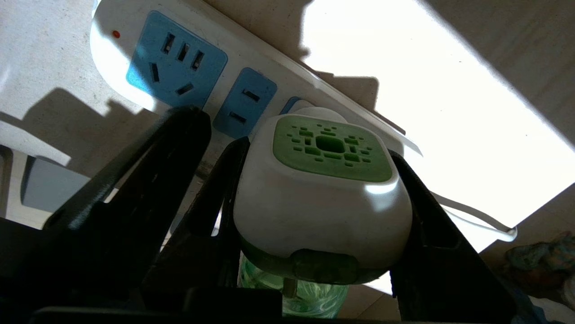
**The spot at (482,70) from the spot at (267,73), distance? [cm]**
About 12.6 centimeters, straight-line.

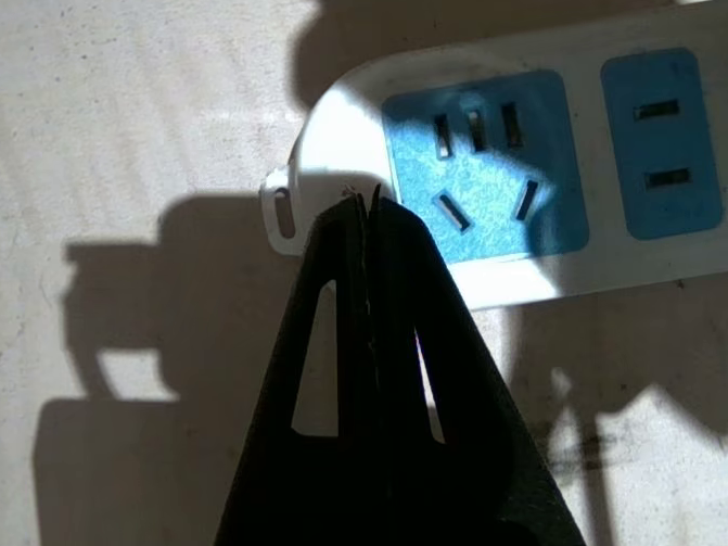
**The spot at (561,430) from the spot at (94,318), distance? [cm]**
About 11.4 centimeters, straight-line.

